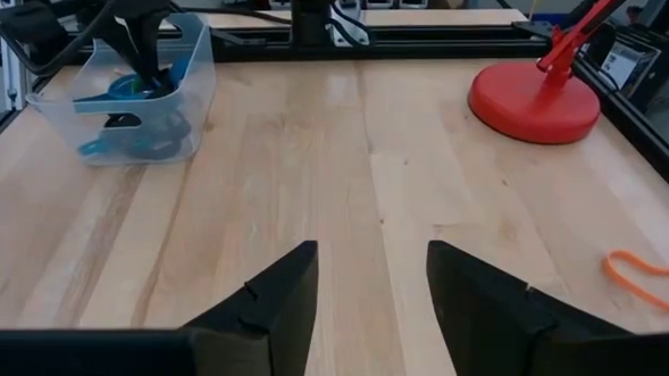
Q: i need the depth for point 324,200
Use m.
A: 0.35
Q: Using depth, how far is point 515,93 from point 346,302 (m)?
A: 0.32
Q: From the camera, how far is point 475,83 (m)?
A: 0.46
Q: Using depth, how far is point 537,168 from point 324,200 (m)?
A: 0.23
